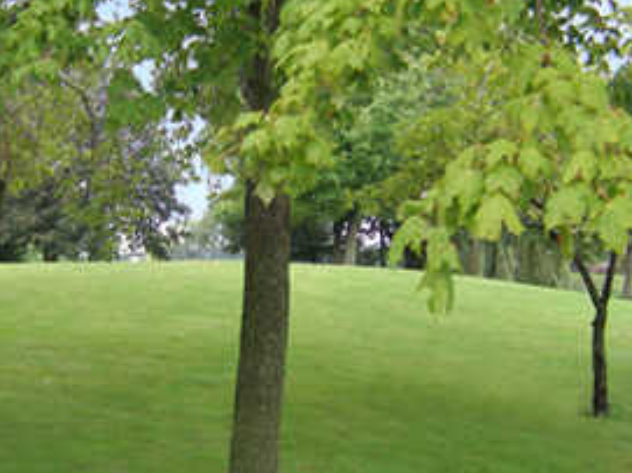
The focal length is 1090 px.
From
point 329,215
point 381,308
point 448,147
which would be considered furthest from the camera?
point 329,215

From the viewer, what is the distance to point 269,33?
910 cm

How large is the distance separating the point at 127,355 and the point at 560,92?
638 inches

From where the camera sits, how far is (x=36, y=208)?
49.6 meters

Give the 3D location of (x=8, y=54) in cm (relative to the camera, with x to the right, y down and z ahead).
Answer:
(-222, -131, 769)

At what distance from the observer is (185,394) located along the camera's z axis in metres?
17.0

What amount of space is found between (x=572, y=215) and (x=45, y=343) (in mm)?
17353

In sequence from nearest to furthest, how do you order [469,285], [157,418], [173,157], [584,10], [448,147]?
[584,10] < [173,157] < [157,418] < [448,147] < [469,285]

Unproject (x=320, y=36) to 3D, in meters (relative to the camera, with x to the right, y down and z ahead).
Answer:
(0.02, -1.00, 5.48)

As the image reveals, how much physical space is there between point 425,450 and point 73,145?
6.95 meters

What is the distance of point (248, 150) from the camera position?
5.59m

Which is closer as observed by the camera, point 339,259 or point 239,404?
point 239,404

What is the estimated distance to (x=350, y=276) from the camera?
33.5 meters

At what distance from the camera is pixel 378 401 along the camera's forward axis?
1801 cm

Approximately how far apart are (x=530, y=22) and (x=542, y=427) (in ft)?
32.8

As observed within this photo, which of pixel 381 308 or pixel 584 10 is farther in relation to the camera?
pixel 381 308

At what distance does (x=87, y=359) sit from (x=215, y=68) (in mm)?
11175

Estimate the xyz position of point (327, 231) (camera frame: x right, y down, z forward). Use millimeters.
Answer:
(564, -239, 57814)

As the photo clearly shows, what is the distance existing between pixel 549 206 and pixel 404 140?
1462 cm

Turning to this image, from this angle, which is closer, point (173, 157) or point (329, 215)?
point (173, 157)

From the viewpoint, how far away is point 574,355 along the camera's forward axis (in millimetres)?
24296

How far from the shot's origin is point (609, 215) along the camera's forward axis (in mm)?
4324

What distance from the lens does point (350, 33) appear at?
5.48 metres
